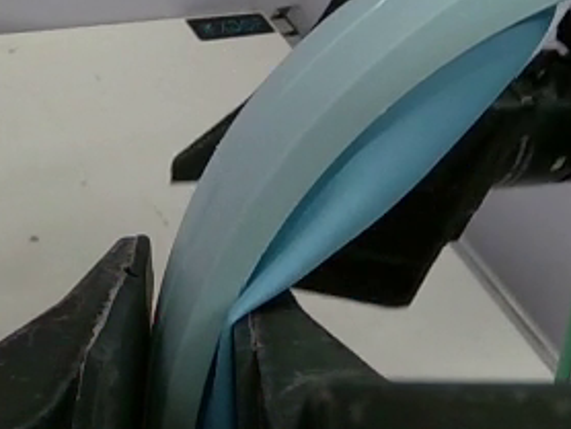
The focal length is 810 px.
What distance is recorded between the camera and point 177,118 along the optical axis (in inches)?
29.44

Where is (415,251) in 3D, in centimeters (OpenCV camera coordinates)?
(4.8, 1.3, 30.6)

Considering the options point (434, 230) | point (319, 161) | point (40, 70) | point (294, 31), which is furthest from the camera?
point (294, 31)

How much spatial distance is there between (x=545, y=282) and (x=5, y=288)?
1.713ft

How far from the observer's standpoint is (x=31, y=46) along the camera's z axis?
2.356 feet

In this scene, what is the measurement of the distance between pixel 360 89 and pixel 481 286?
70.8 cm

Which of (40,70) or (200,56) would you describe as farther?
(200,56)

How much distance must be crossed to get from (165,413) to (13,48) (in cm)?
66.1

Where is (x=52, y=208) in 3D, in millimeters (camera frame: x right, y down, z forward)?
(-183, -5, 622)

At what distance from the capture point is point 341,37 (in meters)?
0.115

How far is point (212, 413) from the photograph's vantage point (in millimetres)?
114

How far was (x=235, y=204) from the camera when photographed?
0.112 m

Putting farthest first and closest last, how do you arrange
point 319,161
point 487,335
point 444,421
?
point 487,335
point 319,161
point 444,421

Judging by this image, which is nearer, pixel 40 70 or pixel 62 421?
pixel 62 421

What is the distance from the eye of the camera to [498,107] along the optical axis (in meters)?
0.267

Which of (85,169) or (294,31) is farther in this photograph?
(294,31)

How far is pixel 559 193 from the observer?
0.786m

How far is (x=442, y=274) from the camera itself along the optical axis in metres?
0.774

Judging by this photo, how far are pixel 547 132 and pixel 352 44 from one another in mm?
230

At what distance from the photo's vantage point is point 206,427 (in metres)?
0.115

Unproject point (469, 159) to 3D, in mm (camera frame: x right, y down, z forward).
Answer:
(62, -19, 277)

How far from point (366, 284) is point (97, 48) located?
0.522 meters
